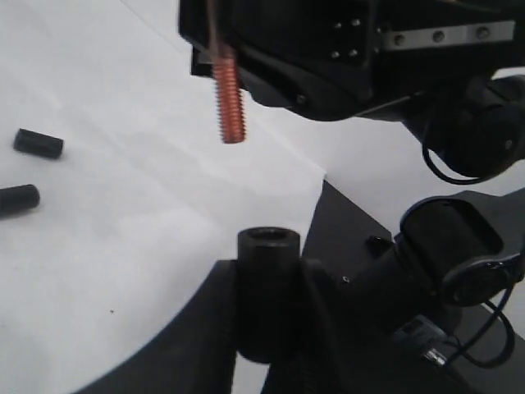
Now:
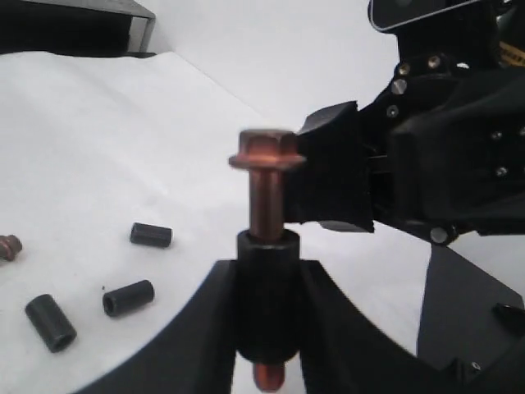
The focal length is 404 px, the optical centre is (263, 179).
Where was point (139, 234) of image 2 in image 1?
[23, 140]
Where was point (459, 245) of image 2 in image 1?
[346, 188]
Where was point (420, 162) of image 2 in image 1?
moved
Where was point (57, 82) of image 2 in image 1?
out of view
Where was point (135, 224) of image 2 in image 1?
[21, 130]
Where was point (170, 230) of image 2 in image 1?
[61, 141]
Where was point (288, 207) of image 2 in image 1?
moved
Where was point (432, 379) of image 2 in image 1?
on the gripper
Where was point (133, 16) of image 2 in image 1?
out of view
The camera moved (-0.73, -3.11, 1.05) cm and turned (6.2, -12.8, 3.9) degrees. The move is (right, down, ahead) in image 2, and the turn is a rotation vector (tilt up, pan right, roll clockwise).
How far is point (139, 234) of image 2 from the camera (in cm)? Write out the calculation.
In image 1: (23, 140)
Lens distortion: small
Corrected for the turn = (23, 140) rotated by (-6.2, 12.8, -3.9) degrees = (132, 198)
Parallax in y = 198 - 234 = -36 px
Pixels from centre = 198 - 179 = 19 px
Depth = (focal length * move down - pixels from centre * move ahead) / parallax = (404 * (-3.11) - 19 * 1.05) / (-36) = (-1256.44 - 19.95) / (-36) = -1276.39 / (-36) = 35.5 cm
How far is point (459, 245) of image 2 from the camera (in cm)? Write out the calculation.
In image 1: (346, 188)
Lens distortion: small
Corrected for the turn = (346, 188) rotated by (-6.2, 12.8, -3.9) degrees = (450, 225)
Parallax in y = 225 - 245 = -20 px
Pixels from centre = 225 - 179 = 46 px
Depth = (focal length * move down - pixels from centre * move ahead) / parallax = (404 * (-3.11) - 46 * 1.05) / (-20) = (-1256.44 - 48.3) / (-20) = -1304.74 / (-20) = 65.2 cm
